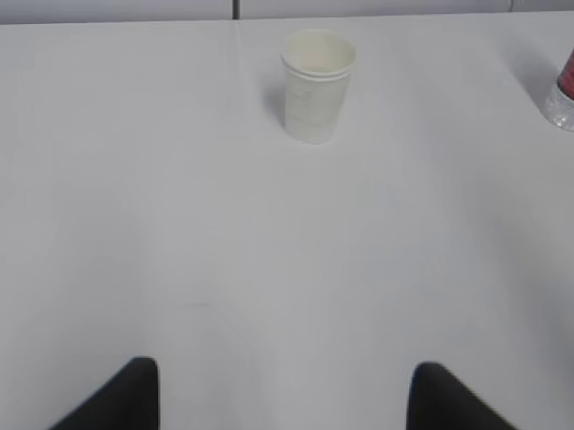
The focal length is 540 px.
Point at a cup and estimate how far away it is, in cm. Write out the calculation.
Position in the image: (319, 57)
Edges: (296, 138), (326, 30)
Size in pixels = sqrt((326 - 296)^2 + (138 - 30)^2) = 112 px
Physical size ≈ 10.2 cm
Distance = focal length * physical size / size in pixels = 540 * 10.2 / 112 = 49.2 cm
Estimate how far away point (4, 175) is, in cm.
46.8
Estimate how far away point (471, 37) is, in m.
0.683
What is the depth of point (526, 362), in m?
0.384
